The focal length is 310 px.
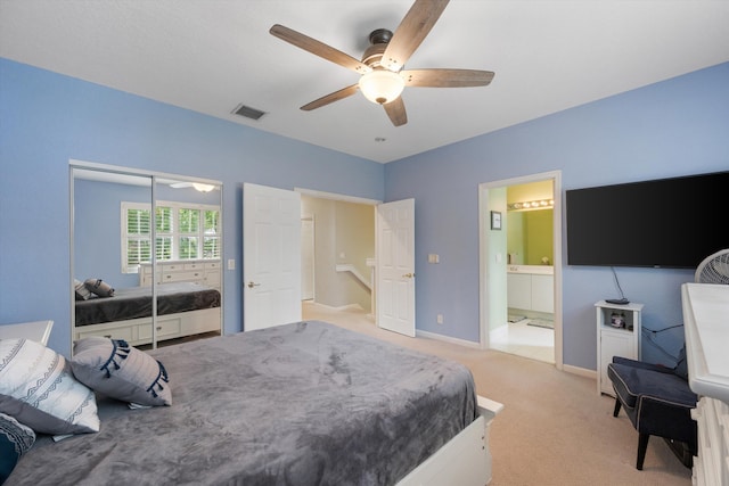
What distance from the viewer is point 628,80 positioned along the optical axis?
103 inches

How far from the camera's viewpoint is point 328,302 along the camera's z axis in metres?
6.64

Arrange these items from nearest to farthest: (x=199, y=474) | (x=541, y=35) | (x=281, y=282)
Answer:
1. (x=199, y=474)
2. (x=541, y=35)
3. (x=281, y=282)

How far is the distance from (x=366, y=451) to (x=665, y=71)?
3.53 meters

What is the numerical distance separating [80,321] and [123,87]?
6.75ft

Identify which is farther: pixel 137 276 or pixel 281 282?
pixel 281 282

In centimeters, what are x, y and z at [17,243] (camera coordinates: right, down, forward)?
(-260, 0, 231)

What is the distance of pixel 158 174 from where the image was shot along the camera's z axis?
9.71ft

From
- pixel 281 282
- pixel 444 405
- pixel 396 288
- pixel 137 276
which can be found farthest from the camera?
pixel 396 288

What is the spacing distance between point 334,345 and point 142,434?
1.14 m

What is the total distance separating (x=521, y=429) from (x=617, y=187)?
229cm

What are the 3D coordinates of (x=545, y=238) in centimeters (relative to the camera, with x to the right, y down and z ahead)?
(331, -8, 565)

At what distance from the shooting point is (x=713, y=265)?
1.98 meters

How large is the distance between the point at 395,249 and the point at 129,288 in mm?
3267

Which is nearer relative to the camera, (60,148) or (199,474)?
(199,474)

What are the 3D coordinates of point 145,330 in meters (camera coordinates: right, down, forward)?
(-2.17, 0.87, 3.06)

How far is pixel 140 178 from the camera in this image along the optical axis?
295 cm

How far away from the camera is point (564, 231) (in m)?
3.19

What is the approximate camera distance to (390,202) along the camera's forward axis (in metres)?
4.97

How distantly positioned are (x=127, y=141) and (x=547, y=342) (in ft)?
17.3

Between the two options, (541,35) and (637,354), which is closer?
(541,35)

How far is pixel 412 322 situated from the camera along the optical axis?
4.47 metres

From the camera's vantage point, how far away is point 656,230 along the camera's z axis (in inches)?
104
